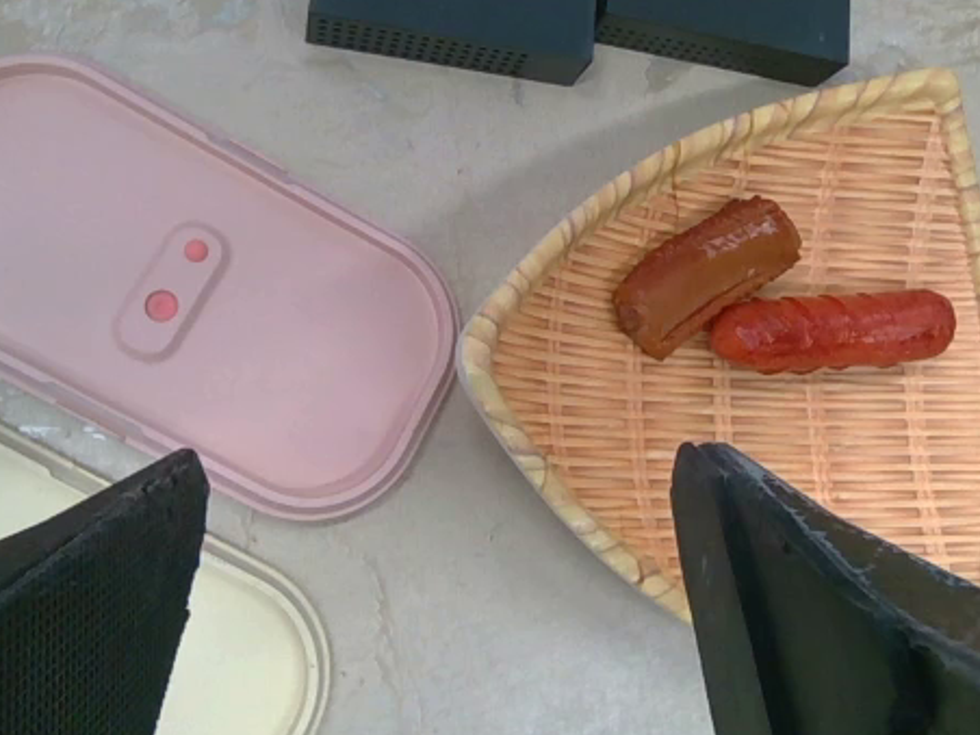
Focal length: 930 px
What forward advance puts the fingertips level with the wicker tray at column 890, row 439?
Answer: 11.6 centimetres
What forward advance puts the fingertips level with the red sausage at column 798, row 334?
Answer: 12.6 centimetres
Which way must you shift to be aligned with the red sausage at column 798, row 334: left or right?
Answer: Right
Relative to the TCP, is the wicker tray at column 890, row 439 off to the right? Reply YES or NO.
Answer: YES
